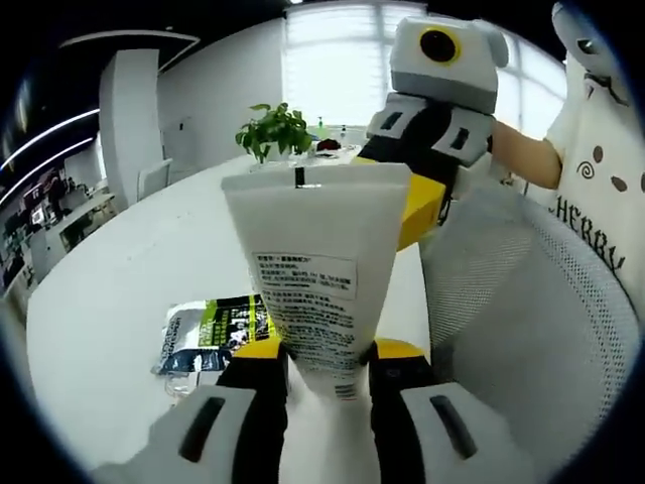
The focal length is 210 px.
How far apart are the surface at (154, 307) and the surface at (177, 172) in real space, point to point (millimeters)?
about 3597 millimeters
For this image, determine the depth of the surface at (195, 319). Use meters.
about 0.223 meters
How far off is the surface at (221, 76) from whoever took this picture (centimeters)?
about 196.5 centimeters
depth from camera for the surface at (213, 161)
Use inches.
about 103.4 inches
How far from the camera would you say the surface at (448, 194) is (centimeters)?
about 8.8 centimeters
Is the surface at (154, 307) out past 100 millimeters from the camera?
yep
